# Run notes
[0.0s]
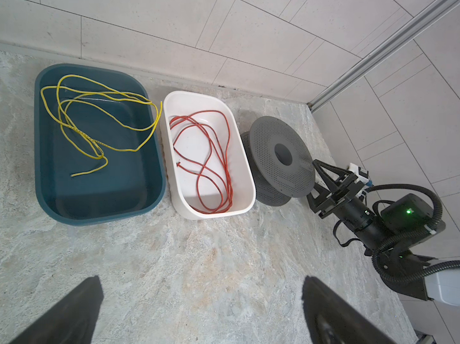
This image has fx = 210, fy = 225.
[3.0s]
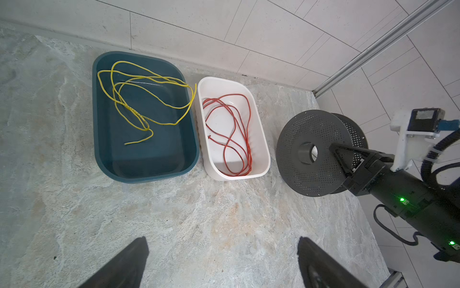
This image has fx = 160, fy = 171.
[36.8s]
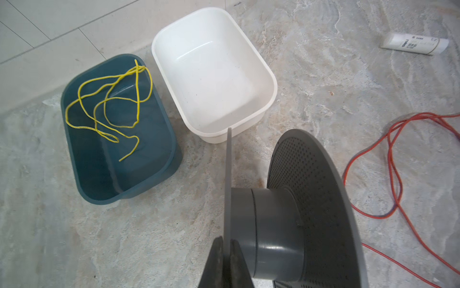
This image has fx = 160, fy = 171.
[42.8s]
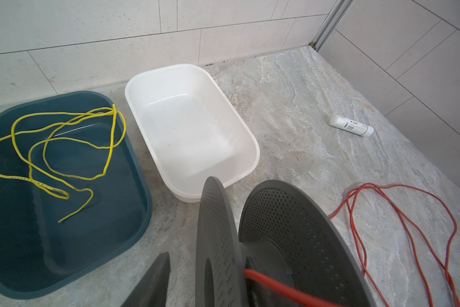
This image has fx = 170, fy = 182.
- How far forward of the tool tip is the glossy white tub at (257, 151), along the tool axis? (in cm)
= 19.2
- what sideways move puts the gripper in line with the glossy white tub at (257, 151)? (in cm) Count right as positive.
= 8.6
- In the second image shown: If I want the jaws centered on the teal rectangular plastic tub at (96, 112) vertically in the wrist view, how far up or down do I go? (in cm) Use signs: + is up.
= 2.8
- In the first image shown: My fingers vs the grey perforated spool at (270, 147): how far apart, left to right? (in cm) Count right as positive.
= 16.1
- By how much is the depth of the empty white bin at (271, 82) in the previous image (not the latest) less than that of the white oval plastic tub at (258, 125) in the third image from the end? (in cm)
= 15.9
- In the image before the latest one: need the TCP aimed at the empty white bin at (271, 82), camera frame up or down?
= up
